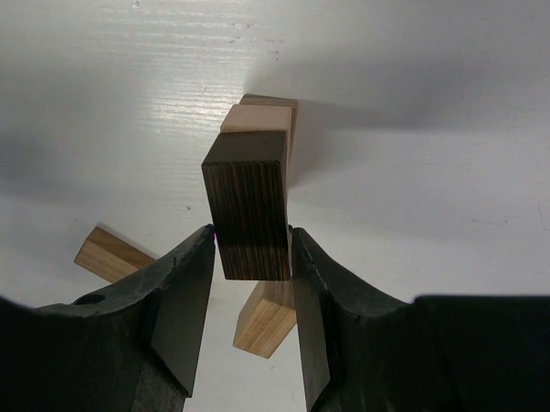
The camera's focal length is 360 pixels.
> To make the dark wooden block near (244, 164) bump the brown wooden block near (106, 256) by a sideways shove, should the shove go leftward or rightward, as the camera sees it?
leftward
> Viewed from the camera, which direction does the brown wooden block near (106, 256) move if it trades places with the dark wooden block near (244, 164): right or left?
right
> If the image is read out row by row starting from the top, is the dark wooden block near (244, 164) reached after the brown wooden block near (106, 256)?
no
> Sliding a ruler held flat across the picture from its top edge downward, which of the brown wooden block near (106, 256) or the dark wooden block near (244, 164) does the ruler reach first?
the dark wooden block
